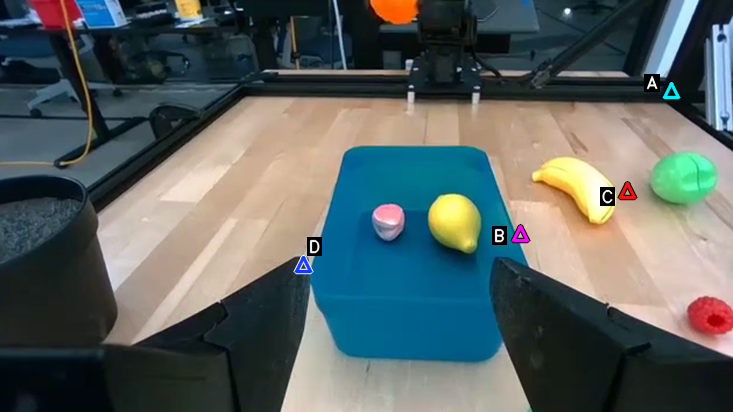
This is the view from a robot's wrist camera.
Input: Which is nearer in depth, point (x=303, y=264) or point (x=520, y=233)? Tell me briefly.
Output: Point (x=303, y=264), by the look of it.
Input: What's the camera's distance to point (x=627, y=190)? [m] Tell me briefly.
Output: Somewhere near 0.397 m.
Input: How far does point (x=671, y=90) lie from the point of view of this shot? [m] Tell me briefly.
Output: Roughly 0.589 m.
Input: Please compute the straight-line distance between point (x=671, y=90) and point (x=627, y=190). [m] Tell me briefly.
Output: Around 0.327 m, point to point.
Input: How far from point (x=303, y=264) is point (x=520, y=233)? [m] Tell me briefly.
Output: Close to 0.294 m.
